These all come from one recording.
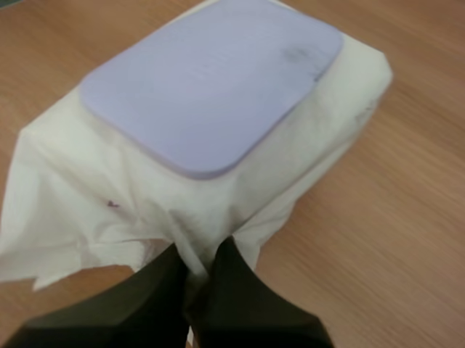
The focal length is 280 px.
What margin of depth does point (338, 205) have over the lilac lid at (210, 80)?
approx. 2.9 in

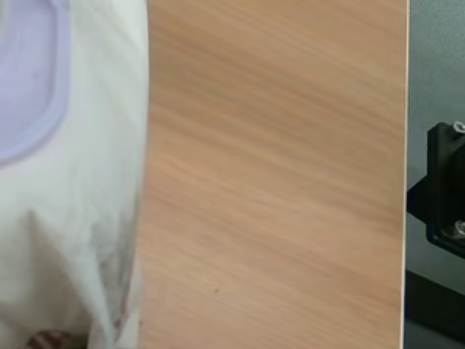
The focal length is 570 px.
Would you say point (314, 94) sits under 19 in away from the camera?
yes

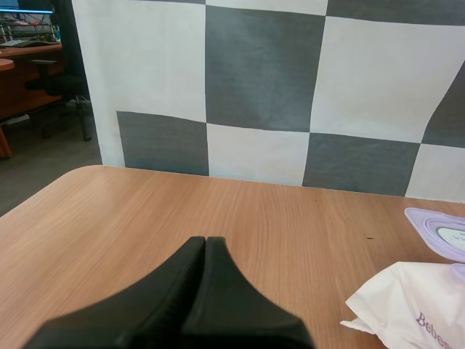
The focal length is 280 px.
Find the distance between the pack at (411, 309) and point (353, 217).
approx. 7.4 in

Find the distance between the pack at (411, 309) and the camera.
approx. 7.7 in

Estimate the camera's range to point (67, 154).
approx. 87.2 in

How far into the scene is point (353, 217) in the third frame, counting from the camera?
approx. 14.8 in

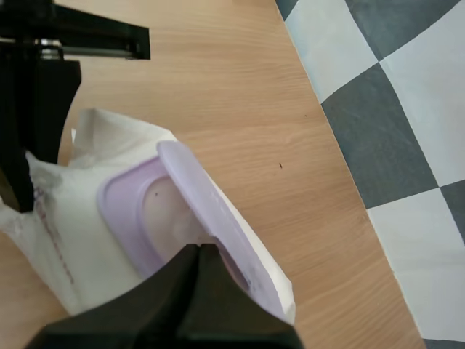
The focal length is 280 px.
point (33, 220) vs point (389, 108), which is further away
point (389, 108)

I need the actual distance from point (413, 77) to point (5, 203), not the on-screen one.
approx. 14.3 in

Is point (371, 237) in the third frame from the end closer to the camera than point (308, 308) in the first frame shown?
no

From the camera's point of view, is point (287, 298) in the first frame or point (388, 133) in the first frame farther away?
point (388, 133) in the first frame

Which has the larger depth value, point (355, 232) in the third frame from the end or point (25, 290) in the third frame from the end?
point (355, 232) in the third frame from the end

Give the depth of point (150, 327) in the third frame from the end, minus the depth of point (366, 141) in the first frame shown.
-1.2 in

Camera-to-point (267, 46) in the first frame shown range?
approx. 5.1 in

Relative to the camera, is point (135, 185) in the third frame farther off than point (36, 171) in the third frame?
no

